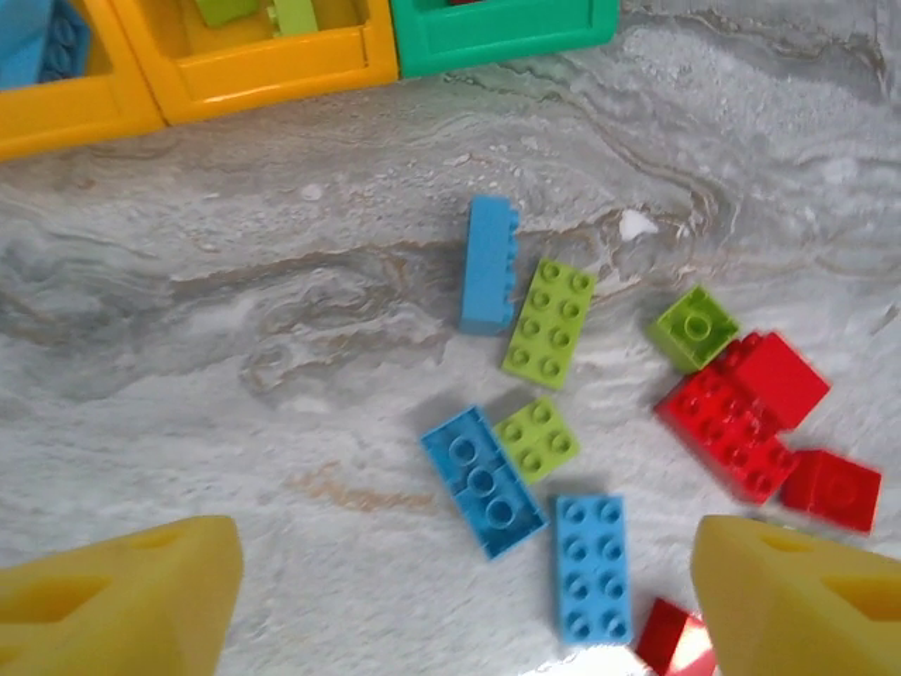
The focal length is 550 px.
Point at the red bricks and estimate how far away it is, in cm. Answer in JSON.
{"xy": [732, 424], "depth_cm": 26.6}
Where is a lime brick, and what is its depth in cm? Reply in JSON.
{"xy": [537, 435], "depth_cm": 26.0}
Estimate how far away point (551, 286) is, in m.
0.29
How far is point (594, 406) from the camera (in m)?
0.28
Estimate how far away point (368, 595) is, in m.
0.26
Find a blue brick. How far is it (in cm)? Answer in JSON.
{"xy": [483, 480], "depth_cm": 25.4}
